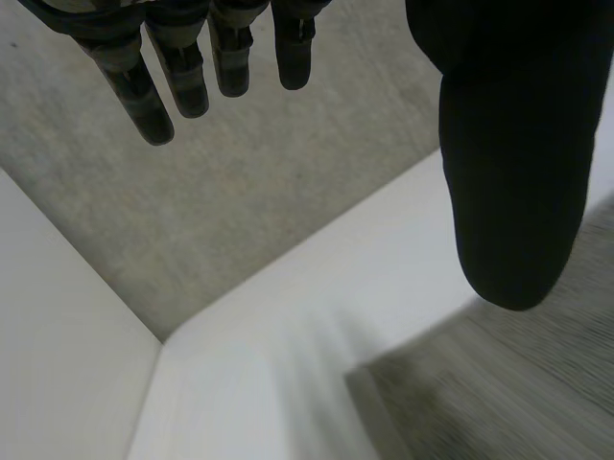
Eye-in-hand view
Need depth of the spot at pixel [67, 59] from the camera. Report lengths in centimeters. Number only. 53.0
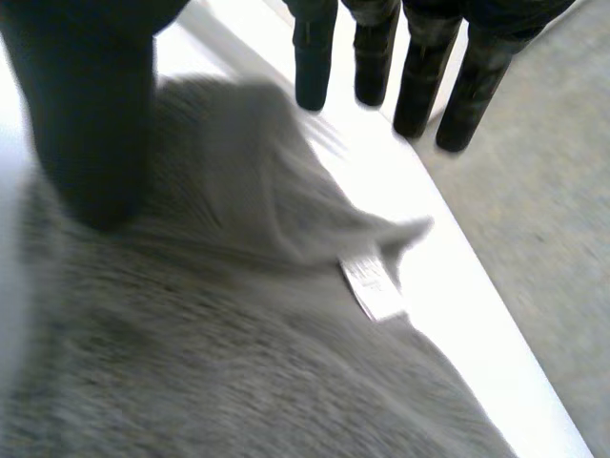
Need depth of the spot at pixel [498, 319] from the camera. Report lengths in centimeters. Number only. 54.1
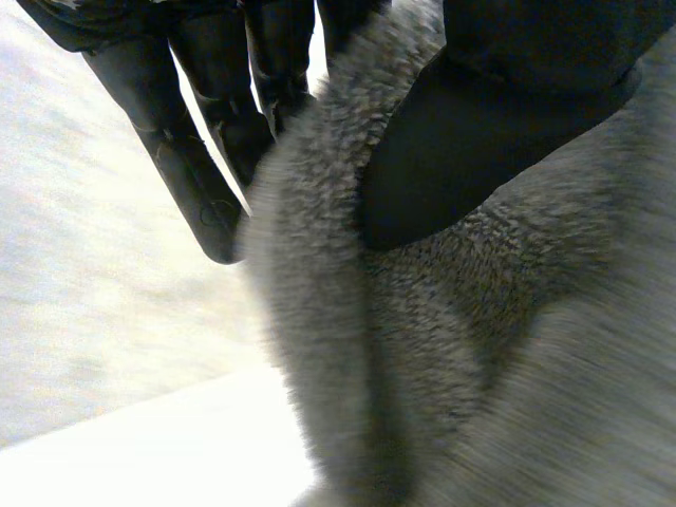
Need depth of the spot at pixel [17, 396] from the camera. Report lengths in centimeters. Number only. 47.0
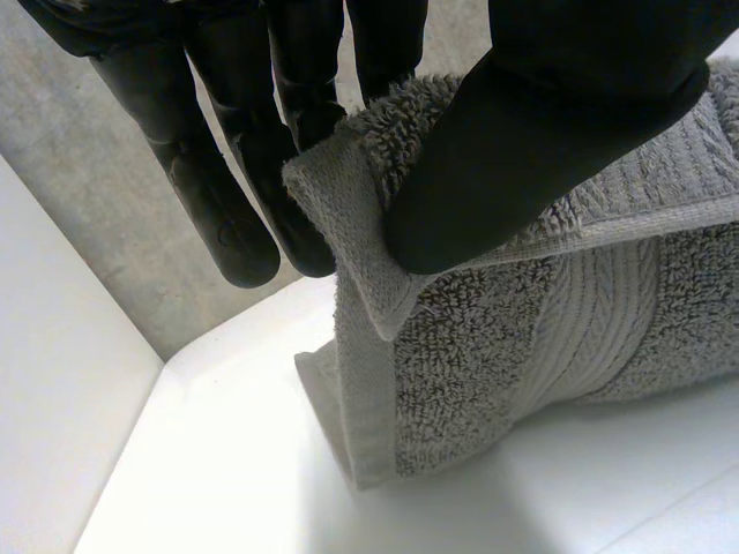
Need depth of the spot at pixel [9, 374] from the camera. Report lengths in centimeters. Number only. 36.5
